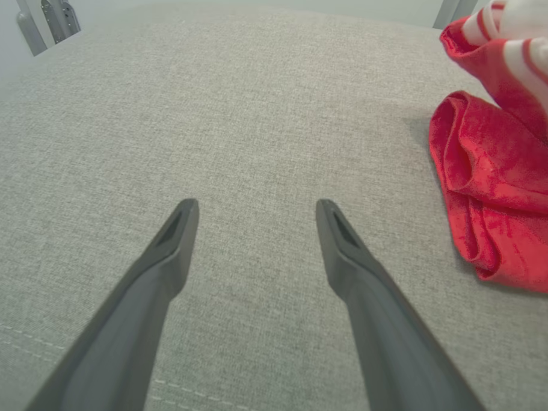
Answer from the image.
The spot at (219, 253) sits 15.5 centimeters from the camera.
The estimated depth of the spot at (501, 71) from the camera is 14.9 centimeters.
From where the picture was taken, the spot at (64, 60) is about 27.0 centimeters away.
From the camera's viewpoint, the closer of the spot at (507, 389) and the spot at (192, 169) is the spot at (507, 389).
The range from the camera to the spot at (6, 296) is 13.7 centimeters.
